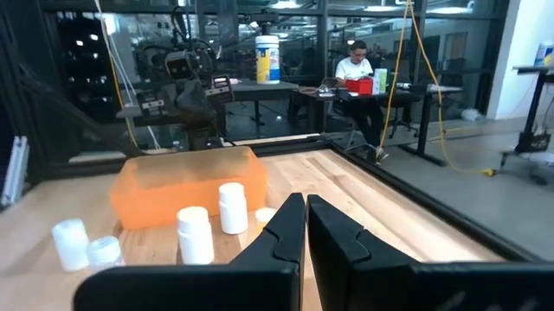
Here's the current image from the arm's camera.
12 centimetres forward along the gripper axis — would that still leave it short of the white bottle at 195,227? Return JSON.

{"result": true}

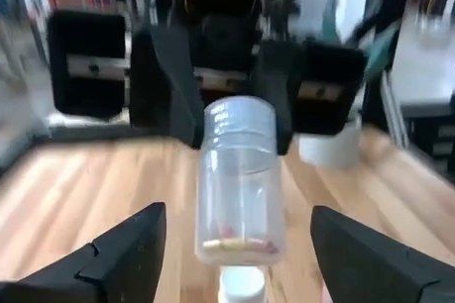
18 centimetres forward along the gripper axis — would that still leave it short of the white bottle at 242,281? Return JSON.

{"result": false}

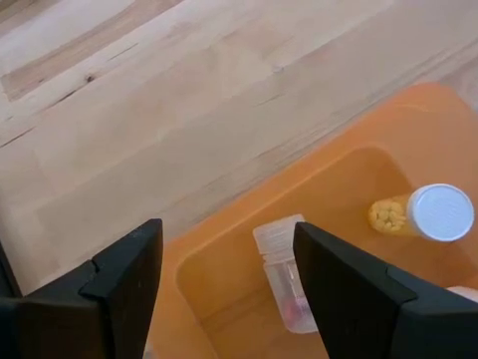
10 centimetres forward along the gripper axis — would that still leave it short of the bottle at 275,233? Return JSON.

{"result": false}

